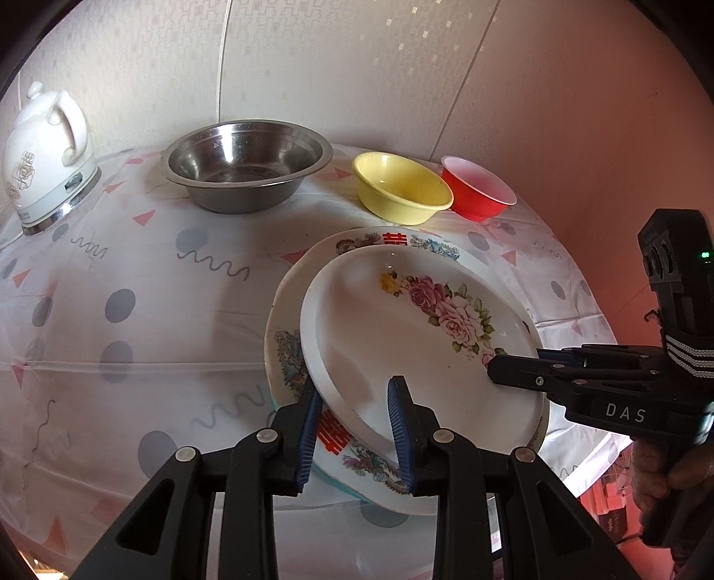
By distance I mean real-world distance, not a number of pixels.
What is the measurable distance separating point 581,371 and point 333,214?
0.24m

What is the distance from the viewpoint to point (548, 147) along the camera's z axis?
1.524 feet

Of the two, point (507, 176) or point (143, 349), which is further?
point (507, 176)

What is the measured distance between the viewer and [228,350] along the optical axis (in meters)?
0.16

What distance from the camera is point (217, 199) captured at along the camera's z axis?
20.0cm

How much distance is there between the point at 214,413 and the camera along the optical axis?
13.7cm

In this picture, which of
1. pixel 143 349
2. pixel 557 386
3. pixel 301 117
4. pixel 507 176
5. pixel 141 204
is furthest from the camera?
pixel 507 176

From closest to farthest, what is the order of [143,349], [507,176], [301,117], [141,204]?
[143,349] → [141,204] → [301,117] → [507,176]

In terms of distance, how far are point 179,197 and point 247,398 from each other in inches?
8.81

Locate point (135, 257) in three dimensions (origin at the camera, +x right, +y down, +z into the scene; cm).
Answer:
(-18.9, -4.7, 17.6)

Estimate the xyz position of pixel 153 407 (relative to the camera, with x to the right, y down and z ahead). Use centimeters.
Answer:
(-12.2, 5.8, 12.6)

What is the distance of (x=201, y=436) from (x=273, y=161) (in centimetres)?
29.3

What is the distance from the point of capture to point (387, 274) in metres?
0.18

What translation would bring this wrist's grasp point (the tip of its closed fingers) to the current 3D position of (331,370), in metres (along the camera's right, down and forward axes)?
(-0.012, -0.006, 0.004)

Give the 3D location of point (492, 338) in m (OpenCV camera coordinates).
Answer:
(0.098, 0.019, 0.178)

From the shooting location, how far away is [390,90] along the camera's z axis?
0.33m

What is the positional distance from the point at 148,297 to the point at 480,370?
242 millimetres

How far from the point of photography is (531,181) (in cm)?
56.2

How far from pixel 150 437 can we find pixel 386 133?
20.22 inches

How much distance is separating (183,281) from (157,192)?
0.15m

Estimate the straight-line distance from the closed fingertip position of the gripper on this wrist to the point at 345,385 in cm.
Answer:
0.6

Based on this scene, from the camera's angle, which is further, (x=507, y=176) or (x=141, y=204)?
(x=507, y=176)

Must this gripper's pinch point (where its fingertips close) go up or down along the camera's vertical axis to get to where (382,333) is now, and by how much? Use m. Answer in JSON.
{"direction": "up", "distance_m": 0.022}

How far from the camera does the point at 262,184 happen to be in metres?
0.18

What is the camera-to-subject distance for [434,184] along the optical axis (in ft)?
0.96

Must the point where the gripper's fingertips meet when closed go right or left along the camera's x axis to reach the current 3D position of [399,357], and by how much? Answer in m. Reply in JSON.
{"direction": "right", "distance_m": 0.026}

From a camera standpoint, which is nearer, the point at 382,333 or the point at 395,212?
the point at 382,333
